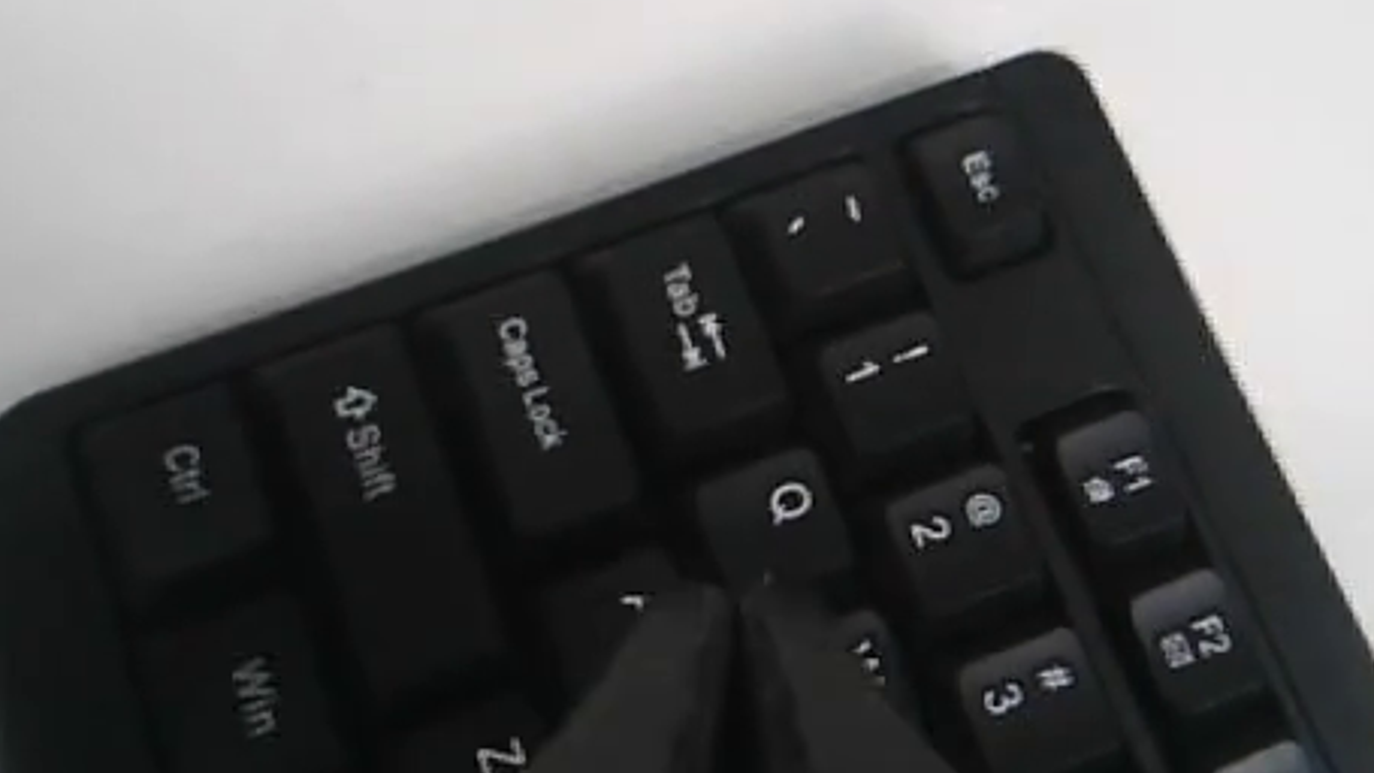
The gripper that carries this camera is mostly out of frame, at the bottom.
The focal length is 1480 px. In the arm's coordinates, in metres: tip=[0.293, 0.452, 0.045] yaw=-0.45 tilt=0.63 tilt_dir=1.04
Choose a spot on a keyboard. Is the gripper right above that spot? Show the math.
Keyboard: at (357, 466)
Going straight down, the gripper lands at: (687, 770)
Gap right in the image ~ -0.038 m
Gap up in the image ~ 0.030 m
Image right, in the arm's axes = (cos(yaw), sin(yaw)) = (cos(-0.45), sin(-0.45)) = (0.900, -0.435)
Image up, in the arm's axes = (-sin(yaw), cos(yaw)) = (0.435, 0.900)
Move = gap right * image right + gap up * image up = -0.038 * (0.900, -0.435) + 0.030 * (0.435, 0.900) = (-0.021, 0.044) m
Goal = tip + move = (0.293, 0.452) + (-0.021, 0.044) = (0.272, 0.496) m
Distance to move = sqrt((-0.021)**2 + 0.044**2) = 0.049 m
Lined up (within 0.02 m)? 0.049 >= 0.02, so no
